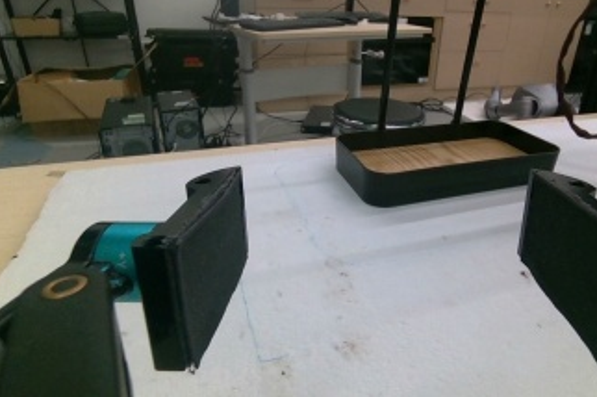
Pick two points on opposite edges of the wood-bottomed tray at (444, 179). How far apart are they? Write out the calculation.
Actual size ≈ 20.2 cm
Opposite edges: (340, 172), (558, 152)
Size in the image = √((558 - 340)² + (172 - 152)²) = 219 px
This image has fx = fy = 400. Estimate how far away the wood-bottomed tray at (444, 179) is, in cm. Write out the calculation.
Distance = focal length · actual size / size in the image = 400 · 20.2 / 219 = 36.9 cm
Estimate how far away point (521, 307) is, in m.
0.235
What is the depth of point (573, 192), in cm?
8.6
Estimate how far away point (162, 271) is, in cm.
6.8
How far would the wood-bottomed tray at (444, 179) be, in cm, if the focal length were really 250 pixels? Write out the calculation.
Distance = focal length · actual size / size in the image = 250 · 20.2 / 219 = 23.1 cm
